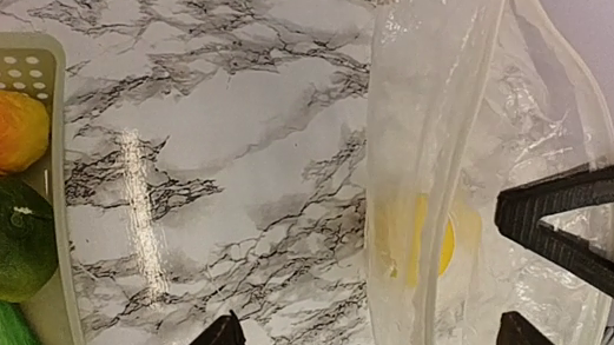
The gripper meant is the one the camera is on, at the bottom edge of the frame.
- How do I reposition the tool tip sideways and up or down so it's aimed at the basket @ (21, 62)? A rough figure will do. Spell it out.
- two hundred five millimetres to the left and fifty-two millimetres up
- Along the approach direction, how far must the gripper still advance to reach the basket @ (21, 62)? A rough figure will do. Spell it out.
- one hundred ten millimetres
